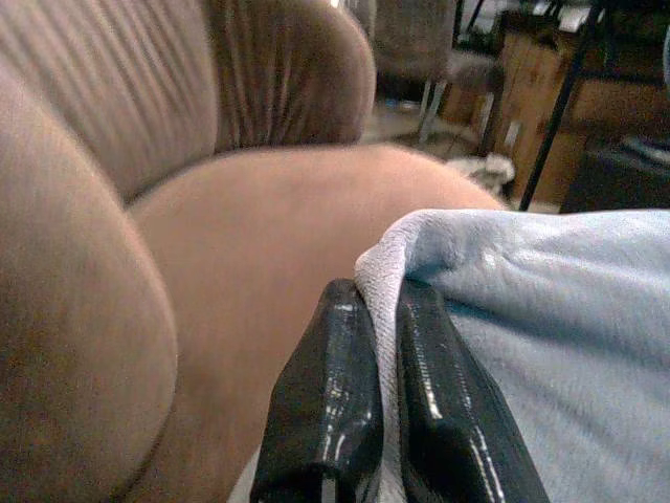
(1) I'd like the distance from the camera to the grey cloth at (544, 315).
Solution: about 0.094 m
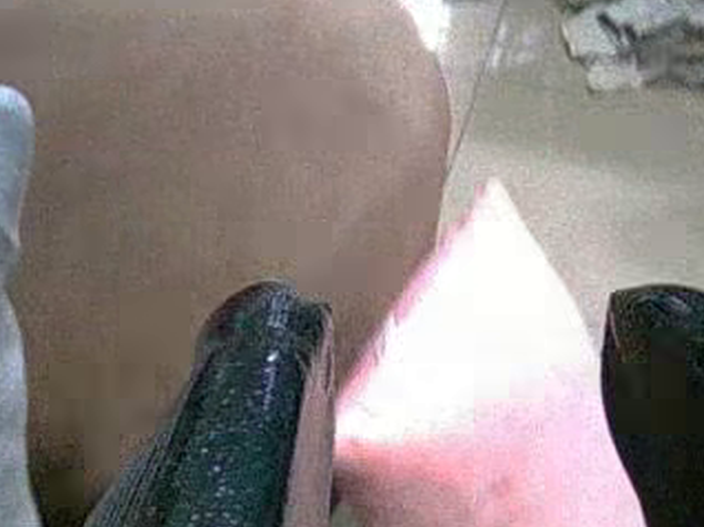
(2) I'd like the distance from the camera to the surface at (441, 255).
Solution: about 0.626 m
